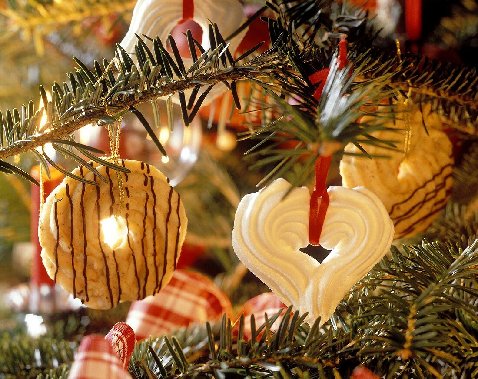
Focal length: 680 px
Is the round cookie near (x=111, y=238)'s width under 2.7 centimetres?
No
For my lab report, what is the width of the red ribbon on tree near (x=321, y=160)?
Roughly 0.5 centimetres
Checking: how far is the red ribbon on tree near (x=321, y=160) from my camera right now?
Roughly 25.6 centimetres
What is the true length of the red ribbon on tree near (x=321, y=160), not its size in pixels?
Roughly 7.9 centimetres
